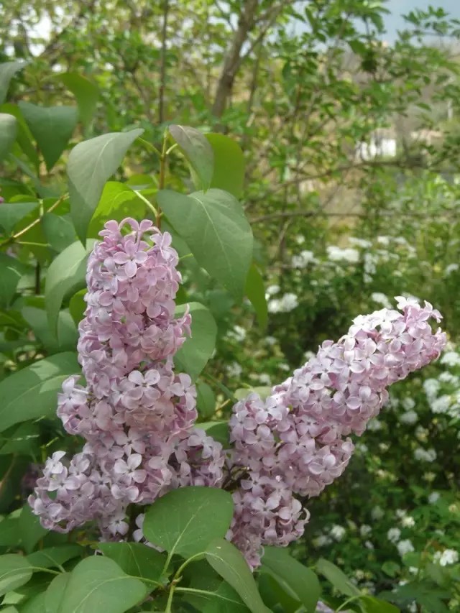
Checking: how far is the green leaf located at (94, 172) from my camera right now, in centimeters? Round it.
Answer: 56cm
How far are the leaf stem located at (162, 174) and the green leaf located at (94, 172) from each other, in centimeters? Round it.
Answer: 8cm
